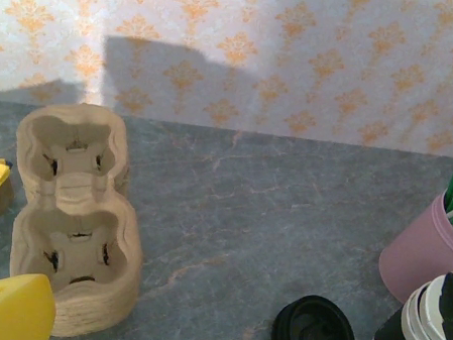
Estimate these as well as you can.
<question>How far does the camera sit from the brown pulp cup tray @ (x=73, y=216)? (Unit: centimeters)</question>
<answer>I'd say 37.6 centimeters.</answer>
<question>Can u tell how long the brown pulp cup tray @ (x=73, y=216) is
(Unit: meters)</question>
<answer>0.236 meters.</answer>
